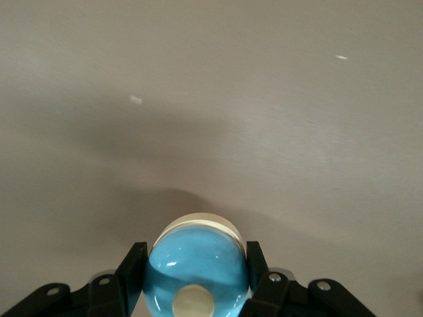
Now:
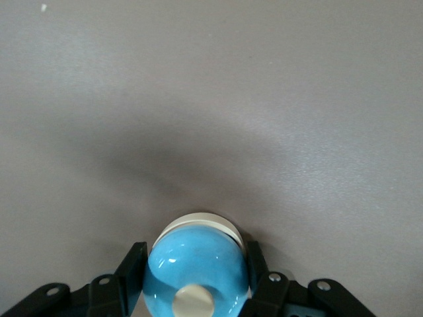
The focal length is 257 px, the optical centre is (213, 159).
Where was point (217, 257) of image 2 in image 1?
moved
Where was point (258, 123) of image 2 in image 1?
[325, 173]
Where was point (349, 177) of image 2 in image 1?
[391, 202]
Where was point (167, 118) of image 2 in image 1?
[257, 179]
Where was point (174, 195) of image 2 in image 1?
[269, 234]
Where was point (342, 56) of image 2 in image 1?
[379, 117]
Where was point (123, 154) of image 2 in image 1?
[225, 210]
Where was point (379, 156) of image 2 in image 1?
[410, 184]
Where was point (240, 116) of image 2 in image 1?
[311, 170]
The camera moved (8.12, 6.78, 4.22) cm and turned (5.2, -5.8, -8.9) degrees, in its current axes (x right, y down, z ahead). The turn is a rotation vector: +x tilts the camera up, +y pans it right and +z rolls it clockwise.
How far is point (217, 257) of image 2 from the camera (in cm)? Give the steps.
Match in image 1: it moved, so can't triangulate
Estimated depth ≈ 12.3 cm
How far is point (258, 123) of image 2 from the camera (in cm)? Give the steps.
Match in image 1: (325, 173)
Lens distortion: small
Corrected for the turn = (325, 173) rotated by (-5.2, 5.8, 8.9) degrees = (353, 218)
Disparity in x = 353 − 258 = 95 px
Pixels from centre = 353 − 213 = 140 px
Depth = (focal length × move right − pixels from centre × move ahead) ÷ disparity = (257 × 8.12 − 140 × 4.22) ÷ 95 = (2086.84 − 590.8) ÷ 95 = 1496.04 ÷ 95 = 15.7 cm
